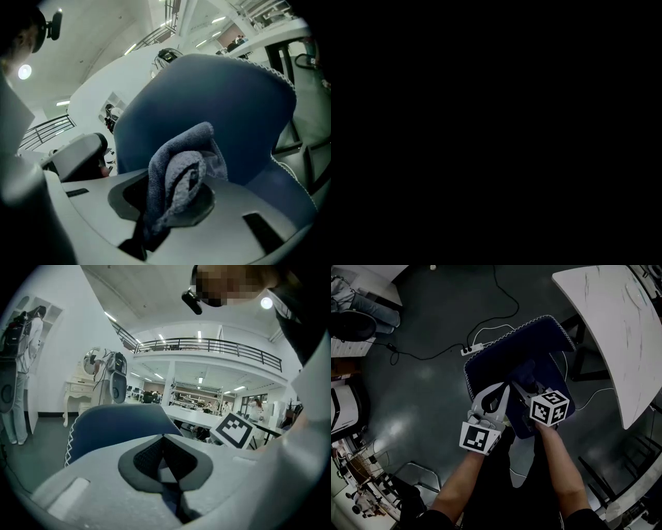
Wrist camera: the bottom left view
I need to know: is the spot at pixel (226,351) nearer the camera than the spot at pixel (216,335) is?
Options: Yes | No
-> Yes
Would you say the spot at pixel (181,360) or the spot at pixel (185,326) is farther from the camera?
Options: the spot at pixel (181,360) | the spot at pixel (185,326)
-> the spot at pixel (185,326)
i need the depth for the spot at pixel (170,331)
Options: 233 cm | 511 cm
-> 511 cm
